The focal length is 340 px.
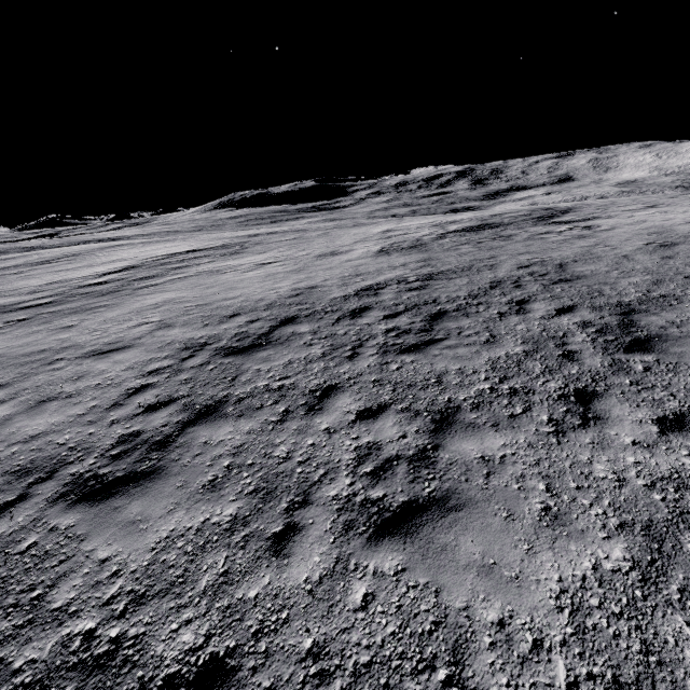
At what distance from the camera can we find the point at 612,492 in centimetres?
384

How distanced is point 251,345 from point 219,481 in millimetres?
4360

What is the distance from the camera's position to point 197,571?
3.62m

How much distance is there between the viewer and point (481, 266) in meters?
12.5

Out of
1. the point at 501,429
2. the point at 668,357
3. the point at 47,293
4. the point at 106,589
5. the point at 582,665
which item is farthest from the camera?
the point at 47,293

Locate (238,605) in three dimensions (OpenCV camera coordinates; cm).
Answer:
(-101, 247, 328)

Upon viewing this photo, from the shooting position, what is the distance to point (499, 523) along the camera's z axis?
368 centimetres

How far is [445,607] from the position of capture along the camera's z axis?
305 centimetres

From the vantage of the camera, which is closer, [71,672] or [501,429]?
[71,672]

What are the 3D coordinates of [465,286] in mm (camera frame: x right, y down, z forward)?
(3699, -1808, 10617)

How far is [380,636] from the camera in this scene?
292 centimetres

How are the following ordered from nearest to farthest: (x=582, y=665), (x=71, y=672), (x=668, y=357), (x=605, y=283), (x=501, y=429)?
1. (x=582, y=665)
2. (x=71, y=672)
3. (x=501, y=429)
4. (x=668, y=357)
5. (x=605, y=283)

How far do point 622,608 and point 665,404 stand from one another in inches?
133

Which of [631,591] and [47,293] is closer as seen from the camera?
[631,591]

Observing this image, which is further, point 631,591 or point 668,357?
point 668,357

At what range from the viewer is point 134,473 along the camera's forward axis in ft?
16.6

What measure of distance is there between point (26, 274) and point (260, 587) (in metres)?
35.1

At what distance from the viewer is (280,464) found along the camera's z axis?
15.9ft

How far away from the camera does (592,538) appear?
342 cm

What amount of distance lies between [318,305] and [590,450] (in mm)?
7858

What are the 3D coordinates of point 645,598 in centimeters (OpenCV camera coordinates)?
(255, 215, 293)

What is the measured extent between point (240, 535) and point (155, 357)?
624 cm

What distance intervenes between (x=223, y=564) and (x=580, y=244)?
1631cm
